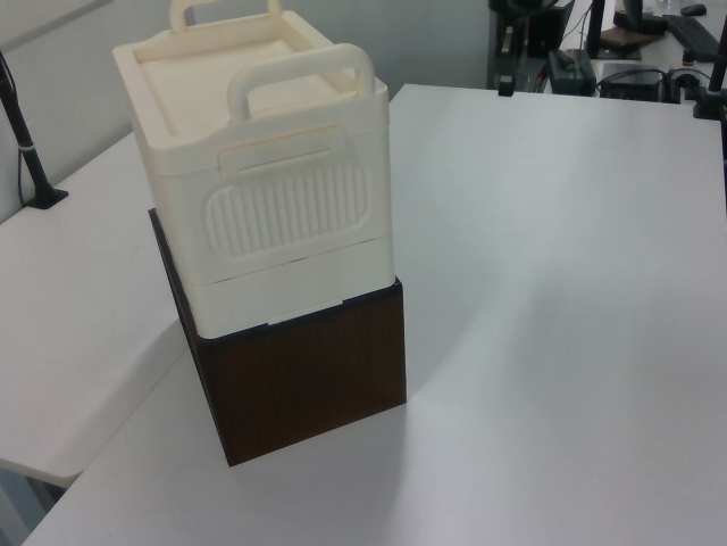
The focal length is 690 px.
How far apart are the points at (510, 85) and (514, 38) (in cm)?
8.8
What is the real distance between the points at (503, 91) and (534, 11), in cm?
12.7
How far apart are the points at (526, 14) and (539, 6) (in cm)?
2.2
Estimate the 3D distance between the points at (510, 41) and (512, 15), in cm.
3.4
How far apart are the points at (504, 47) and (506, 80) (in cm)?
7.9
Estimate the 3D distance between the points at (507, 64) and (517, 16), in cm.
6.5
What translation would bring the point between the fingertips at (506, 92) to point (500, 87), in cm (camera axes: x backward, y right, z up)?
1.0, -1.1, 0.6
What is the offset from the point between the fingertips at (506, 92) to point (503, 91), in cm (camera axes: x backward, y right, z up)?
1.5, -0.6, -0.2
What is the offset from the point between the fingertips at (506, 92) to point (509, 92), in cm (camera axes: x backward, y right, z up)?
1.6, 0.2, -0.4
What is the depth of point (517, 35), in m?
0.959
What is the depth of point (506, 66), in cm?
99.2
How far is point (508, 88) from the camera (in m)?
1.026
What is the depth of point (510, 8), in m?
0.932
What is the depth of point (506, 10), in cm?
93.7
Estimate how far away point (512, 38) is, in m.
0.953
